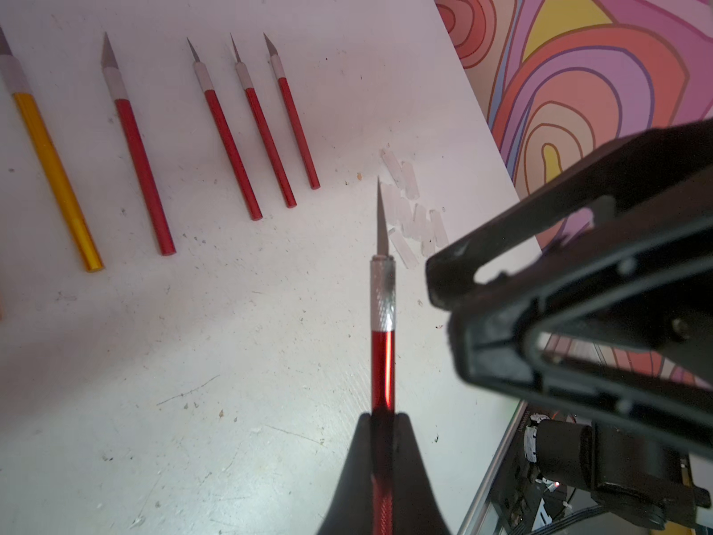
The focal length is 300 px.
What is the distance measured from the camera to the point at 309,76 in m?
0.288

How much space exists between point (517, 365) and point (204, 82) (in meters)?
0.264

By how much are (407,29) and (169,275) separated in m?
0.418

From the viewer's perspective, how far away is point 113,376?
0.170 metres

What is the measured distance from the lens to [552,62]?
1.411ft

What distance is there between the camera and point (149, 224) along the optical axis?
19.3cm

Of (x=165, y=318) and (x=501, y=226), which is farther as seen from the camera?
(x=165, y=318)

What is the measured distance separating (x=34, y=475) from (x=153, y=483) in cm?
4.8

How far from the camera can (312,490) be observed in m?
0.213

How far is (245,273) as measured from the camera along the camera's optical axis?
21.8 centimetres

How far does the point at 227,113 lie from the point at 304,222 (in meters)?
0.094

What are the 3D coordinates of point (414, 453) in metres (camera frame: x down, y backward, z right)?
(0.044, -0.076, 0.015)

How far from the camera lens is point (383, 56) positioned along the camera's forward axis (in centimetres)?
36.0

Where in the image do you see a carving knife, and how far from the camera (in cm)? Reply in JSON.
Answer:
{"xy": [383, 356], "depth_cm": 9.6}

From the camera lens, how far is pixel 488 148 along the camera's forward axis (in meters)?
0.460

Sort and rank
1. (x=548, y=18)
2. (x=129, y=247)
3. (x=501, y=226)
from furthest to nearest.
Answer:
(x=548, y=18)
(x=129, y=247)
(x=501, y=226)

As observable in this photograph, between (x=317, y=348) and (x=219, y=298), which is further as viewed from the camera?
(x=317, y=348)

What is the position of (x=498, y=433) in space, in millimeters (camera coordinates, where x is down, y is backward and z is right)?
(178, -334, 164)
